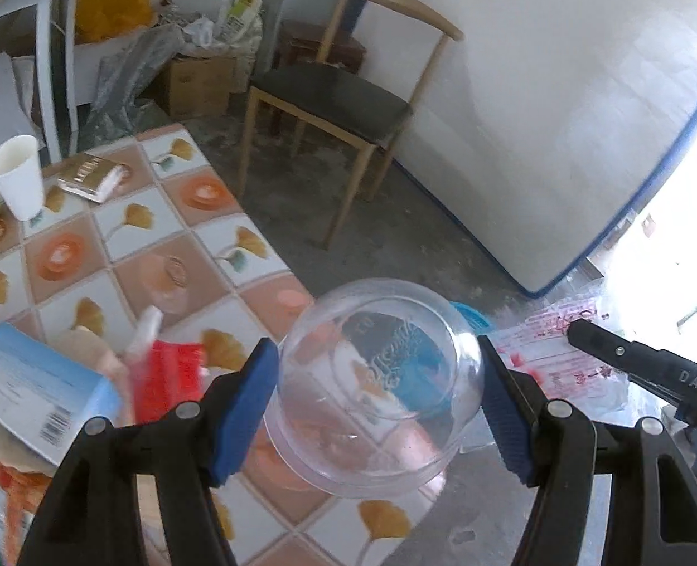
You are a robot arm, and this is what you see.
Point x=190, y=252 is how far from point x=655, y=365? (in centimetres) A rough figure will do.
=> 40 centimetres
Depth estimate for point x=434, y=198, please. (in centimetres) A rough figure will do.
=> 137 centimetres
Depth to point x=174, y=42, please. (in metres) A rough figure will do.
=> 0.93 metres
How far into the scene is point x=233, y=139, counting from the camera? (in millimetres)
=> 1248 millimetres
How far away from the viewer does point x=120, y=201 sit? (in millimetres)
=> 341 millimetres
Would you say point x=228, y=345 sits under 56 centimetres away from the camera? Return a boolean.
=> true
